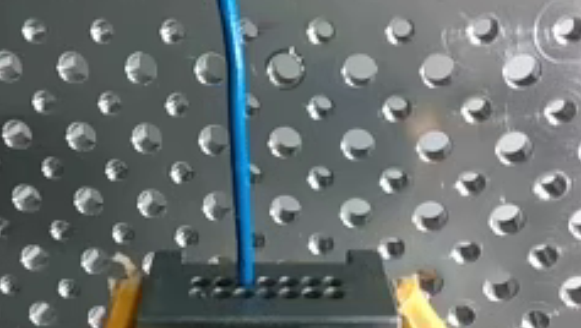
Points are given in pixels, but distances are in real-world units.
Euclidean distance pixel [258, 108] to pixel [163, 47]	3.1 cm.
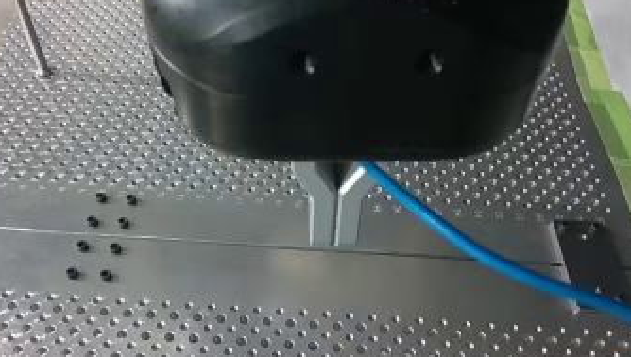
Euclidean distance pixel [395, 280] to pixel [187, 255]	19.3 cm.
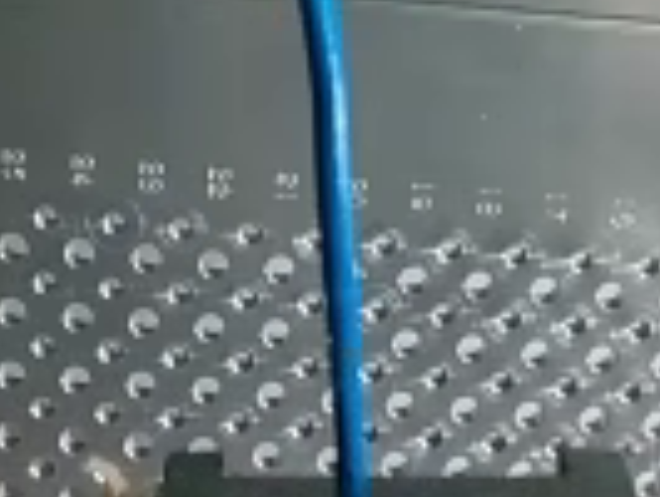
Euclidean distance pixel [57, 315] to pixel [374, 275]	9.7 cm.
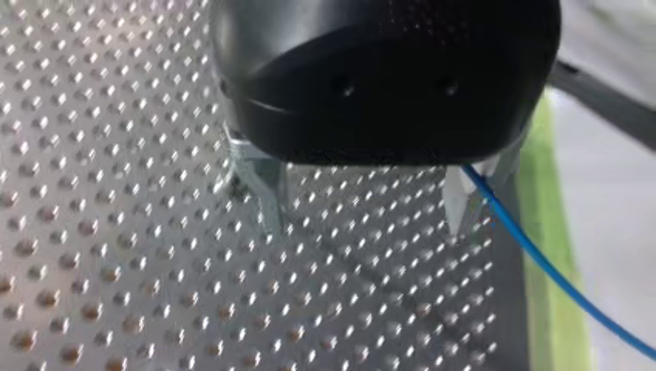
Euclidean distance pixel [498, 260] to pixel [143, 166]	25.4 cm.
